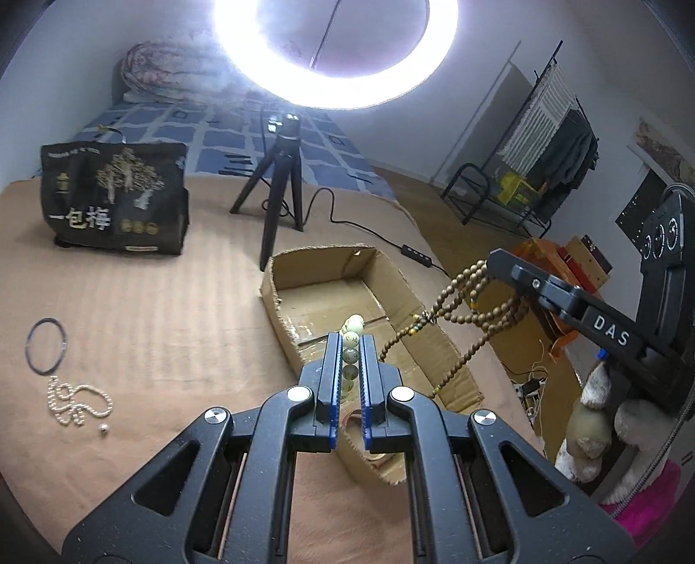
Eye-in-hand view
**Question:** Which of the spot at <172, 458> and the spot at <197, 216> is at the front, depth-wise?
**Answer:** the spot at <172, 458>

**Question:** Does the spot at <348, 197> fall at a range of less than 1000 millimetres from the camera? Return a boolean.
**Answer:** true

**Question:** What is the direct line distance between the spot at <528, 438> and the spot at <341, 248>? Roughly is fine.
**Answer:** approximately 446 millimetres

**Question:** Tell me if the spot at <436, 132> is nearer to the camera than 1000 millimetres. Return a boolean.
**Answer:** false

**Question:** If I drew a straight line from the spot at <348, 197> to the spot at <436, 132>, how long would it be? Roughly is fine.
**Answer:** approximately 1598 millimetres

**Question:** I want to know how far the spot at <253, 405> is from the camera. Roughly is fine.
**Answer:** approximately 225 millimetres

**Question:** What's the length of the vector from the spot at <253, 405> to the spot at <172, 458>? Roughly is fine.
**Answer:** approximately 203 millimetres

**Question:** Let me know the depth of the spot at <341, 248>. Roughly is fine.
**Answer:** approximately 342 millimetres

